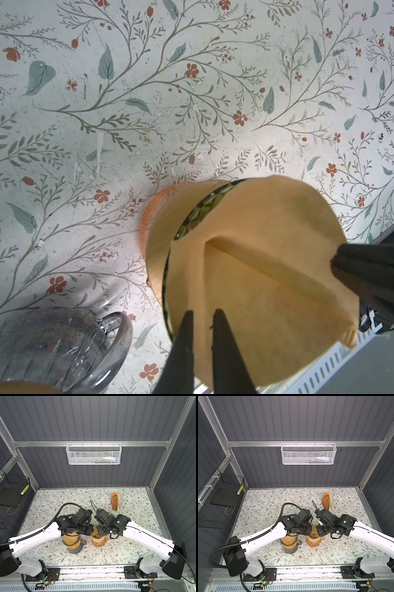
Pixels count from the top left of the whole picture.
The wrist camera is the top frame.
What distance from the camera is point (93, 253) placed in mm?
224

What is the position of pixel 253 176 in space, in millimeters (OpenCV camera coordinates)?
(72, -25, 280)

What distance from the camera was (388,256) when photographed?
2.99 inches

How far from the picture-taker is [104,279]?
22.8 cm

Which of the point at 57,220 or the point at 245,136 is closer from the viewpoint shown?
the point at 57,220

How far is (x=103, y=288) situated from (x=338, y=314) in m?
0.206

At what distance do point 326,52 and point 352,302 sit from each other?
337 millimetres

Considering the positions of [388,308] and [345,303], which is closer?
[388,308]

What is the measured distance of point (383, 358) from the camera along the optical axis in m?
0.365

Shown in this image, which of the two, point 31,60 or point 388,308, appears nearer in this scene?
point 388,308

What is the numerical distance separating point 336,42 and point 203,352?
0.409 meters

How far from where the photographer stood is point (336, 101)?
322 millimetres

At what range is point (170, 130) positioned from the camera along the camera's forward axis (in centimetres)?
24.6

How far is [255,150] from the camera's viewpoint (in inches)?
11.05

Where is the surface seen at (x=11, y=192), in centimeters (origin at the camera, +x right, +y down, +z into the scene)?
(-16.5, -0.4, 20.2)

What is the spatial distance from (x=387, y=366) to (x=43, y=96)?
0.610 meters

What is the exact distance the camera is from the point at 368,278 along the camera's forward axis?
0.077 m
